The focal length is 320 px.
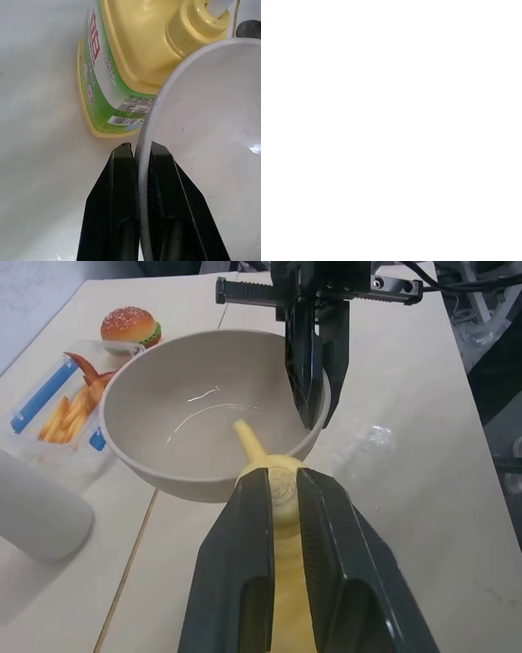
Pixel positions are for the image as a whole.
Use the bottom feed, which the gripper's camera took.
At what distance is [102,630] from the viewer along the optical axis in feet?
0.920

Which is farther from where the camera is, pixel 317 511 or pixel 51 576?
pixel 51 576

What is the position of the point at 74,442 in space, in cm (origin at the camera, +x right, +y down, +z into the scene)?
(-21.1, -1.8, 36.4)

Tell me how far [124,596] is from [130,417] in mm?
190

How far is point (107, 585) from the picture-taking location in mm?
303

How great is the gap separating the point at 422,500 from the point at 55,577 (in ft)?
1.226

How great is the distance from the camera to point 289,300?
0.188 m

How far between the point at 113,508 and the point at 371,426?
12.17 inches

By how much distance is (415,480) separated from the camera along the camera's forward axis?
1.099 feet

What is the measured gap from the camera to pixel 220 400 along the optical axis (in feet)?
0.765

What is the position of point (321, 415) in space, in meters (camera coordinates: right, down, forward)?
(0.032, -0.023, 0.167)

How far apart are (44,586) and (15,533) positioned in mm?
69

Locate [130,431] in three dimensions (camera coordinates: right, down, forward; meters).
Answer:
(-0.077, -0.016, 0.190)

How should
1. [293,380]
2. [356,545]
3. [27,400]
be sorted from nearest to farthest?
[356,545]
[293,380]
[27,400]

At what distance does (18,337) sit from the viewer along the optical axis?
61.2cm

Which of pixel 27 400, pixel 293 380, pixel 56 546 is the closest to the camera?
pixel 293 380

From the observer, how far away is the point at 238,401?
23.2cm

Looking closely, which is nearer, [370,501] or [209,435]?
[209,435]

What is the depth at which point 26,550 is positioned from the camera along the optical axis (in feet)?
0.973

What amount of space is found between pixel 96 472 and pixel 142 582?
0.154 m

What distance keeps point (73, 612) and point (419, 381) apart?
18.31 inches

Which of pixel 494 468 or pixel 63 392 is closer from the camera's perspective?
pixel 494 468

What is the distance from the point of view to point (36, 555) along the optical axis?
1.004ft
